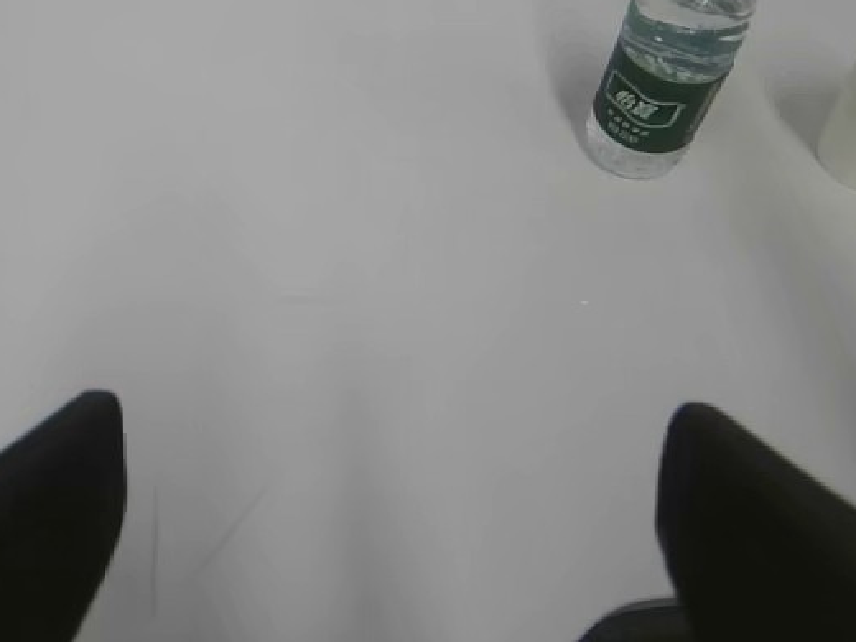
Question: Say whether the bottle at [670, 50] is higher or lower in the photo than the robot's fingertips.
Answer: higher

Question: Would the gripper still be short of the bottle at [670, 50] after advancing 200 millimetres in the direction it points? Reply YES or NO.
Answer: YES

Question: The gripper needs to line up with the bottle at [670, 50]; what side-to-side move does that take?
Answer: 12.1 centimetres right

